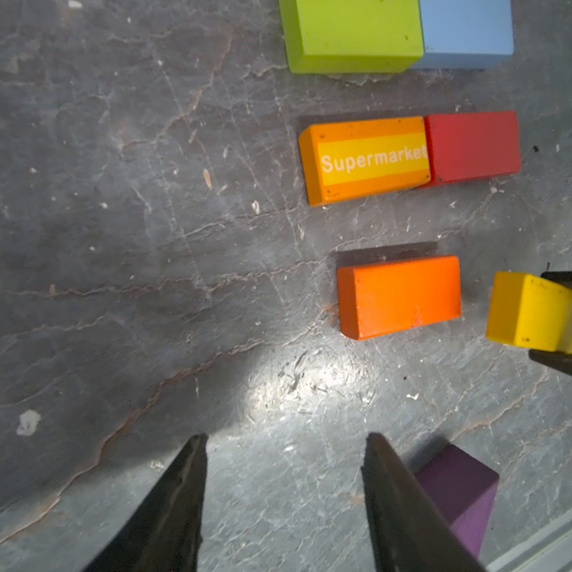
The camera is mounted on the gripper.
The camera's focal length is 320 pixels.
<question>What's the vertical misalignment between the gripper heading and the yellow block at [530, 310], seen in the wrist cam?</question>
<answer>up: 1.3 cm</answer>
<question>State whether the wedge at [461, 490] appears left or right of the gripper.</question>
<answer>right</answer>
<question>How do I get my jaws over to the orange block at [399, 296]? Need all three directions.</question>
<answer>right: 5.2 cm, up: 1.6 cm, forward: 6.2 cm</answer>
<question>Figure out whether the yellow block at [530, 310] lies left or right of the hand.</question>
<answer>right</answer>
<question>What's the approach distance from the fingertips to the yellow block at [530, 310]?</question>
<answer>5.6 cm</answer>
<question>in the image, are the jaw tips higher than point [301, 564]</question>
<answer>yes</answer>
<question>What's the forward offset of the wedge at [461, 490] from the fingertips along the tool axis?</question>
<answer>3.3 cm</answer>
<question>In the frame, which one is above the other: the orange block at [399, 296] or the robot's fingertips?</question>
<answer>the orange block at [399, 296]</answer>
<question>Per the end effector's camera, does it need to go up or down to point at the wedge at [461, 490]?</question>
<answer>down</answer>
